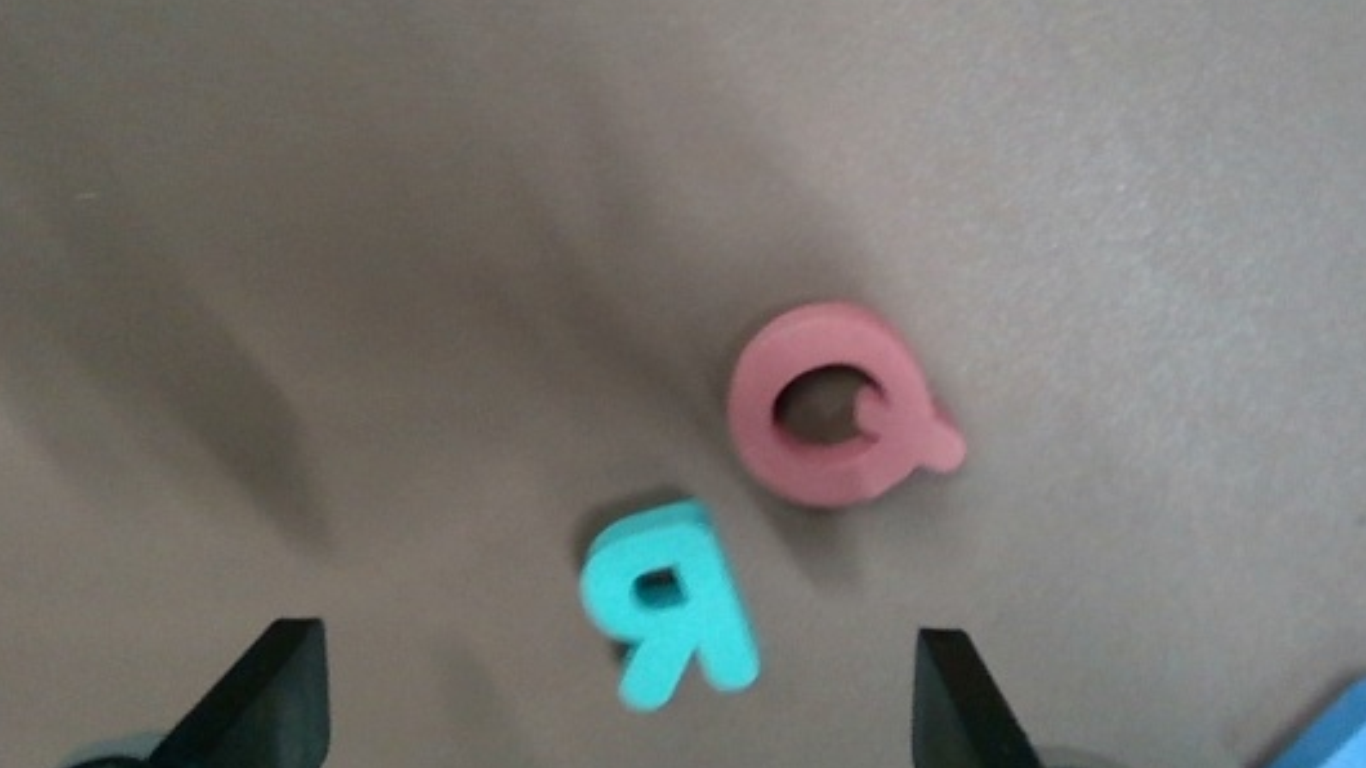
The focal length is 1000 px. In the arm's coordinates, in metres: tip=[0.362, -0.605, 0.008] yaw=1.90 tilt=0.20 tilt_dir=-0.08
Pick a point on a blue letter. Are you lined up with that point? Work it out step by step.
Blue letter: pixel (658, 586)
Going straight down, the gripper lands at: (632, 634)
Gap right in the image ≈ 0.004 m
Gap up in the image ≈ 0.007 m
Image right, in the arm's axes = (cos(yaw), sin(yaw)) = (cos(1.90), sin(1.90)) = (-0.323, 0.946)
Image up, in the arm's axes = (-sin(yaw), cos(yaw)) = (-0.946, -0.323)
Move = gap right × image right + gap up × image up = 0.004 × (-0.323, 0.946) + 0.007 × (-0.946, -0.323) = (-0.008, 0.002) m
New position = tip + move = (0.362, -0.605) + (-0.008, 0.002) = (0.354, -0.603) m
Distance to move = √((-0.008)² + 0.002²) = 0.008 m
Lined up (within 0.02 m)? 0.008 < 0.02, so yes
